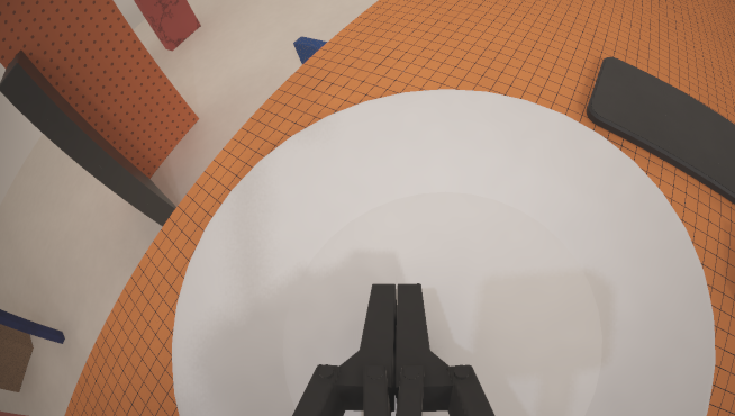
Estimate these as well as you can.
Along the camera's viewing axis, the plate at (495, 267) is 5.7 inches out.
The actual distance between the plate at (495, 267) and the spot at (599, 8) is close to 11.0 inches.
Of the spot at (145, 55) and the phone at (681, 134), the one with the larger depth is the spot at (145, 55).
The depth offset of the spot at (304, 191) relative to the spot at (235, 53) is -68.0 inches.
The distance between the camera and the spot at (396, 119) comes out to 7.0 inches.
